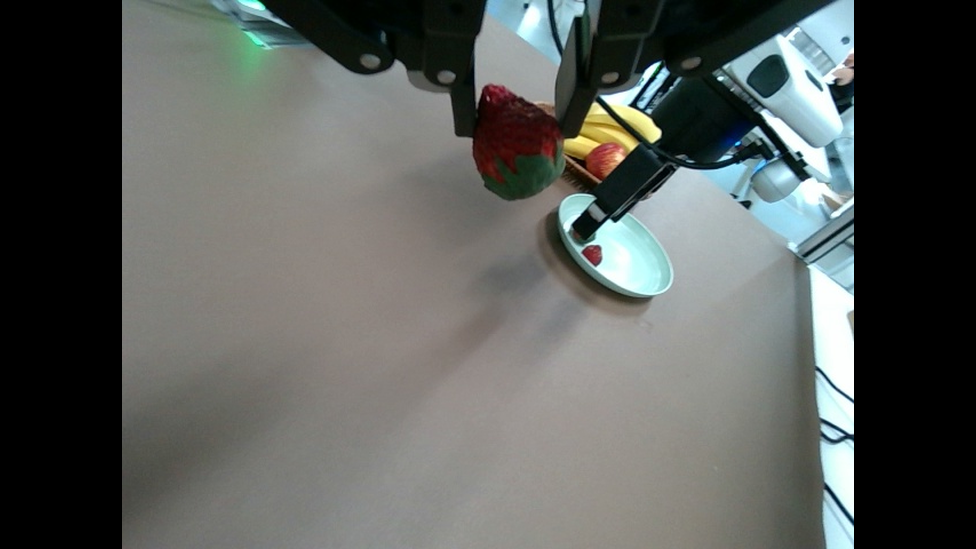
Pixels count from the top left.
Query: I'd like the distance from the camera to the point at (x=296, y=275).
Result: Approximately 403mm
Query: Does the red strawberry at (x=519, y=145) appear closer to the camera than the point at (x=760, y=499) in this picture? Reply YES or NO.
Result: YES
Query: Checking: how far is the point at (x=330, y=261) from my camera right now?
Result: Approximately 429mm
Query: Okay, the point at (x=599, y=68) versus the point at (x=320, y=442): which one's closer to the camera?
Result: The point at (x=599, y=68)
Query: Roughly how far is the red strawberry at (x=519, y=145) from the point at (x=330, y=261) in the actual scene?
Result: Approximately 332mm
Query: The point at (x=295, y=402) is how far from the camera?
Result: Approximately 332mm
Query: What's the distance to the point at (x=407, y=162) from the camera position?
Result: Approximately 587mm
